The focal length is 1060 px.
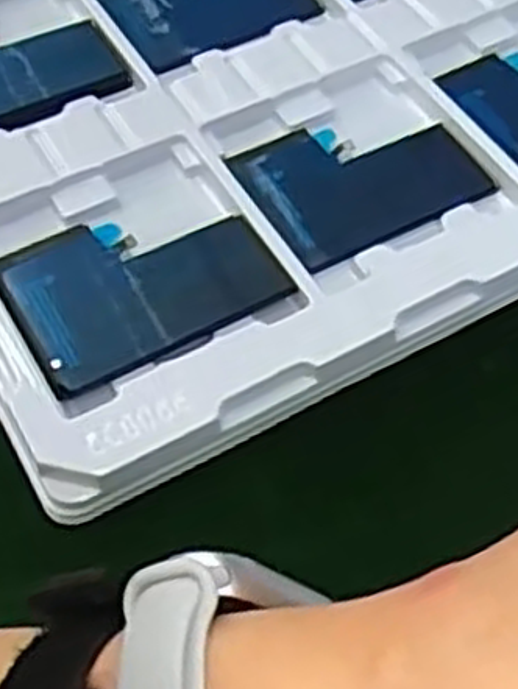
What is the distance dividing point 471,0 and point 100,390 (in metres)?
0.268

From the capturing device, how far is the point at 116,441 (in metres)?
0.354

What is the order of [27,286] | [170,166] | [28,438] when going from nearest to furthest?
[28,438]
[27,286]
[170,166]

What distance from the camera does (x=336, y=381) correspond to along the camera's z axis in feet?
1.250

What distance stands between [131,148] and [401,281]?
0.426ft

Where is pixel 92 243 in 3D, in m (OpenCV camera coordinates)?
(-0.063, -0.039, 0.407)

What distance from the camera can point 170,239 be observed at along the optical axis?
0.415 meters

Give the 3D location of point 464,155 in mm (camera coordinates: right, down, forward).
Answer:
(86, -80, 436)

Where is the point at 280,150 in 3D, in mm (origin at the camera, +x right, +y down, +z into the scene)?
(9, -83, 443)

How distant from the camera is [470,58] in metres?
0.476

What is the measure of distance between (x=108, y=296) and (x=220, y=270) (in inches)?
1.68

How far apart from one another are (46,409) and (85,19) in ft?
0.712

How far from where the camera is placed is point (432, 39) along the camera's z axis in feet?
1.562

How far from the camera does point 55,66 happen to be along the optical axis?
0.468 metres

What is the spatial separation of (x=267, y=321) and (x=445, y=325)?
68mm

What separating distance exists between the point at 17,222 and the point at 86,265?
0.126 ft

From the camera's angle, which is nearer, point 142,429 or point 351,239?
point 142,429

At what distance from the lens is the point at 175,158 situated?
0.439 m

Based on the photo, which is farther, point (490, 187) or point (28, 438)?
point (490, 187)

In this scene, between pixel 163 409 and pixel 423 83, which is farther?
pixel 423 83

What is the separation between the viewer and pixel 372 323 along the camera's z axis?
14.88 inches

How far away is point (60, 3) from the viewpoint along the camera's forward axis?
1.645 ft

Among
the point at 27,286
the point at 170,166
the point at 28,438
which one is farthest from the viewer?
the point at 170,166
